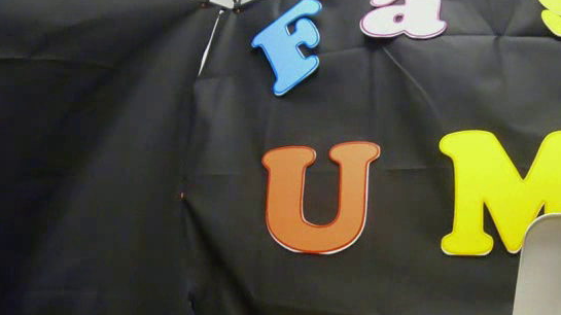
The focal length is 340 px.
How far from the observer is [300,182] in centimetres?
76.0

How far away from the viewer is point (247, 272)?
78.0cm

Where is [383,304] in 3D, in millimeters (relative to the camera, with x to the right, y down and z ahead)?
(208, 349, 604)

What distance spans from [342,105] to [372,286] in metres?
0.474

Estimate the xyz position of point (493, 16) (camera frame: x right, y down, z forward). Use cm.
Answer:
(46.7, -42.9, 62.1)

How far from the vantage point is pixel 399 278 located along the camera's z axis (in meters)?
0.599

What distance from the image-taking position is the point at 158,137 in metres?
0.861

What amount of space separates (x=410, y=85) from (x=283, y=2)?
51.9 centimetres

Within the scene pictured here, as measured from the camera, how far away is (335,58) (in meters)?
0.801

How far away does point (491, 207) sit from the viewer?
534 mm

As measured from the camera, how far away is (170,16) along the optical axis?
942 mm

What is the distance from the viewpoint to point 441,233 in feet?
1.892

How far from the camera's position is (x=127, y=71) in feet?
2.700

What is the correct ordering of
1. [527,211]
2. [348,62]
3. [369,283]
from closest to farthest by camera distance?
[527,211]
[369,283]
[348,62]

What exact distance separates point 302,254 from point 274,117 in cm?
39.3

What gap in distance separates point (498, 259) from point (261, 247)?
54.4 centimetres

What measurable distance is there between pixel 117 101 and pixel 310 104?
19.93 inches

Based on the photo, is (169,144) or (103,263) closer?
(103,263)

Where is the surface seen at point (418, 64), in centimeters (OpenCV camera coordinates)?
(29.5, -25.6, 68.7)

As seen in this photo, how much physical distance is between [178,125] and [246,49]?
0.313 metres

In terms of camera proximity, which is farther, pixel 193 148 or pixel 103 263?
pixel 193 148

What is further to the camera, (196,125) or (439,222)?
(196,125)

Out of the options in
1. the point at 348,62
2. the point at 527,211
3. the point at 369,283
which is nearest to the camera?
the point at 527,211
